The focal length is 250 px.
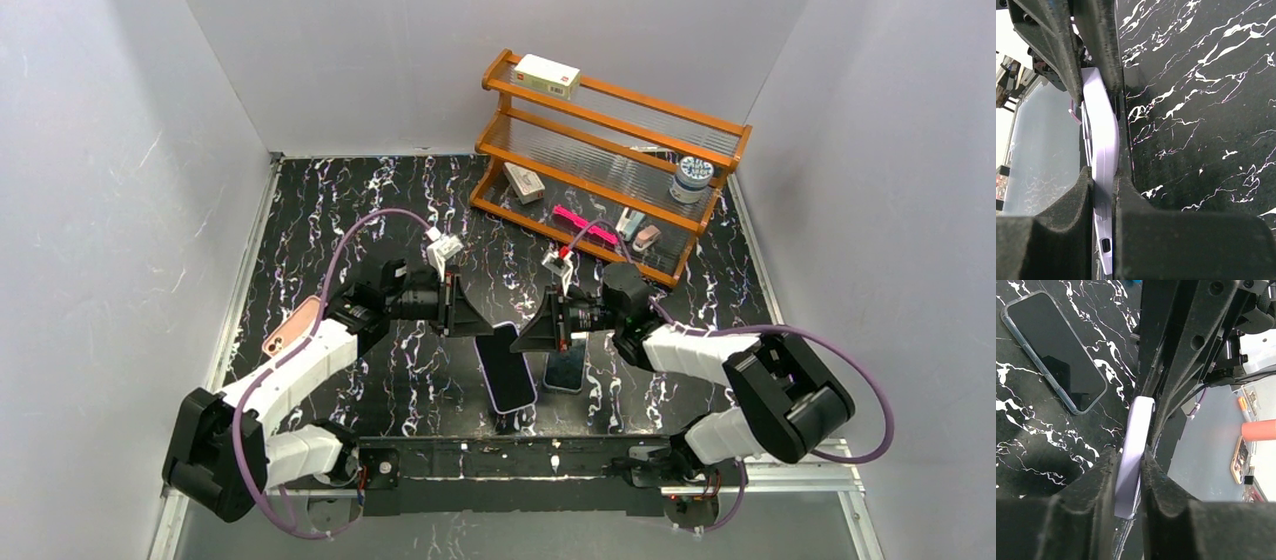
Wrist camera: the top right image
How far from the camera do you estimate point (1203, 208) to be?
25.8cm

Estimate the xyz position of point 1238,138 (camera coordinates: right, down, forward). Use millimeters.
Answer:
(102, -1, 259)

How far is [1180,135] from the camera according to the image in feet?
1.034

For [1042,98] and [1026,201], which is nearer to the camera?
[1026,201]

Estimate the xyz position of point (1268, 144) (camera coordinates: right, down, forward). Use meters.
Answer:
(0.120, 0.005, 0.237)

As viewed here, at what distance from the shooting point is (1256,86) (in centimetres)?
26.6

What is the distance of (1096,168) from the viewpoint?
0.372 feet

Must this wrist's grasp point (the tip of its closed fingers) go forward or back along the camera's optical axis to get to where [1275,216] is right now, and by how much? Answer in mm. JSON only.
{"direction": "forward", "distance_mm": 64}

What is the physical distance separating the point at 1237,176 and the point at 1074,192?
191 millimetres

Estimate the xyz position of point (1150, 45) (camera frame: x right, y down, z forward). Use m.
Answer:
(0.024, -0.162, 0.436)

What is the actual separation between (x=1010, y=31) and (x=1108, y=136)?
0.357 m

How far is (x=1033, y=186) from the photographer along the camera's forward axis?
1.895 ft

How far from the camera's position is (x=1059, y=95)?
2.166 feet

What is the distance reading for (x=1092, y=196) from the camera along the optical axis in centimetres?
9.5

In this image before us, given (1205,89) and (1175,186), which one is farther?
(1205,89)

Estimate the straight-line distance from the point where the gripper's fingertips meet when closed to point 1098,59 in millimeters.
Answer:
64

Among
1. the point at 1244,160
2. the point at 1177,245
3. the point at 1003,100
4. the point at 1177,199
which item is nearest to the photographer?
the point at 1177,245

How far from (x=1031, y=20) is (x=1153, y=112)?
22.8cm

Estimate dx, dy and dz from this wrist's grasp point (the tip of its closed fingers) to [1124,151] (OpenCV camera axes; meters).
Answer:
(-0.001, -0.002, 0.236)

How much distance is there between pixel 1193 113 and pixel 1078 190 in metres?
0.237

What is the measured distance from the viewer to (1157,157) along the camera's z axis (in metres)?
0.329

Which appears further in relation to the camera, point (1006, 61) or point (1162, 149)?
point (1006, 61)

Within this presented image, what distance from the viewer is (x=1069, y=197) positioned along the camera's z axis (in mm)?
94

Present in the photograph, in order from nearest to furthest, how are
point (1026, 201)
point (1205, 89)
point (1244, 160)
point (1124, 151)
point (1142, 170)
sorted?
point (1244, 160) < point (1205, 89) < point (1142, 170) < point (1124, 151) < point (1026, 201)

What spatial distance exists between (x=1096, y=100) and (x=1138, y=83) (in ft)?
1.008

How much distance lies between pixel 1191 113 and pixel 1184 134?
0.090 ft

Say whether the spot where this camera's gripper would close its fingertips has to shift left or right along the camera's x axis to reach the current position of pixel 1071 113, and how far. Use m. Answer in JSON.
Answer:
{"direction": "left", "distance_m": 0.126}
